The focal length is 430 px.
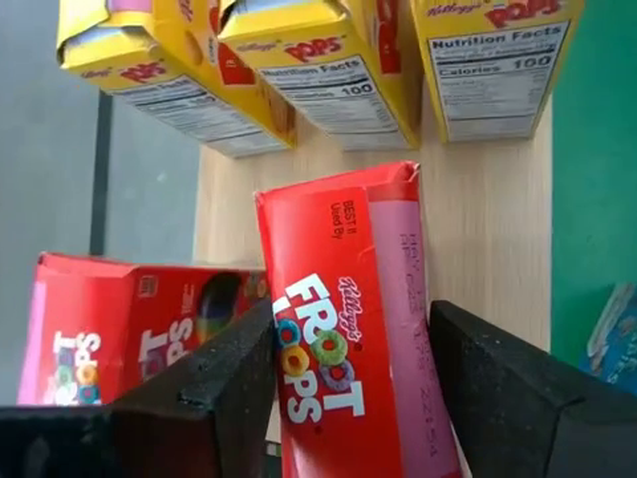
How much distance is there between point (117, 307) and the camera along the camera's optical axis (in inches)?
5.04

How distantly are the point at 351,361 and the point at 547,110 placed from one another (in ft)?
0.580

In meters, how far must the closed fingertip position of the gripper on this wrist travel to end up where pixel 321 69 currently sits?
0.080

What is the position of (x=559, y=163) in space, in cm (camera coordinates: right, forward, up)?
(18.6, 33.1, 5.8)

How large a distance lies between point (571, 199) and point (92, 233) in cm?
164.8

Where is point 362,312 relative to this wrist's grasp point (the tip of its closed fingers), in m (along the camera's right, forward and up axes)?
(-0.001, -0.022, 0.005)

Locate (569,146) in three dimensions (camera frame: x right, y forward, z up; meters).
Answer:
(0.193, 0.329, 0.071)

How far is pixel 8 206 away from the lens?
5.805ft

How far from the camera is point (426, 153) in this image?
0.720ft

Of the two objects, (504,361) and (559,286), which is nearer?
(504,361)

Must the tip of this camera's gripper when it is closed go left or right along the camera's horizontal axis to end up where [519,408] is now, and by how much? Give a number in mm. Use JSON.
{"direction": "right", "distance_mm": 22}

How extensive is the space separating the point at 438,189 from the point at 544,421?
166 millimetres

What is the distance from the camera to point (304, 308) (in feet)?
0.297

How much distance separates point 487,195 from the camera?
20.8 cm

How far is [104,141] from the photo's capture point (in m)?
1.613

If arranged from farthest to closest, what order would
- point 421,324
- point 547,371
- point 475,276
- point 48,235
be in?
point 48,235, point 475,276, point 421,324, point 547,371

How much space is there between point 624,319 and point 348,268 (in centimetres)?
25.3

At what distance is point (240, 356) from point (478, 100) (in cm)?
13.4

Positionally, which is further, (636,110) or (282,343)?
(636,110)

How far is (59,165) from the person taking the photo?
5.535 feet

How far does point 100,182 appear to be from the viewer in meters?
1.607

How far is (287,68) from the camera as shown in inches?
5.45

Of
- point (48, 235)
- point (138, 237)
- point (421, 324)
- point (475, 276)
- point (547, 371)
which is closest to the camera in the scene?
point (547, 371)

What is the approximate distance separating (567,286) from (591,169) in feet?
0.295

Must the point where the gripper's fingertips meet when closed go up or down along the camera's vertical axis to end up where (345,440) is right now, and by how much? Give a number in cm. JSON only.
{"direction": "down", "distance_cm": 2.1}

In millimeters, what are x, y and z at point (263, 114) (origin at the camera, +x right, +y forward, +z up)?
(-26, 205, 59)
